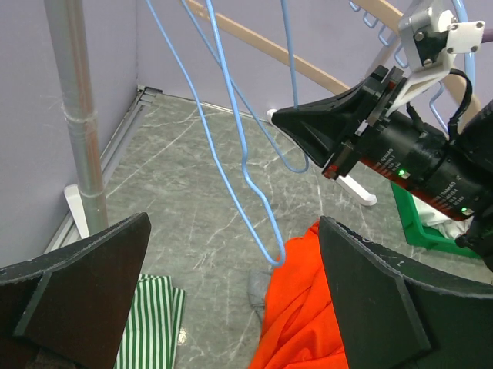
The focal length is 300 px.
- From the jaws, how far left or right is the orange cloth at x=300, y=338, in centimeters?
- Right: 9.2 centimeters
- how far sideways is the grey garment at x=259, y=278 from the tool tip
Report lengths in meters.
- Right: 0.029 meters
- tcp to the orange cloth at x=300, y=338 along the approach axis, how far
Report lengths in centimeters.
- 3.5 centimeters
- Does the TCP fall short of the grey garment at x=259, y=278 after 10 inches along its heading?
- No
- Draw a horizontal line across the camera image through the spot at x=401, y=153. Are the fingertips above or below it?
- Below
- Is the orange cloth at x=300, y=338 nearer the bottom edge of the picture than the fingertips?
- Yes
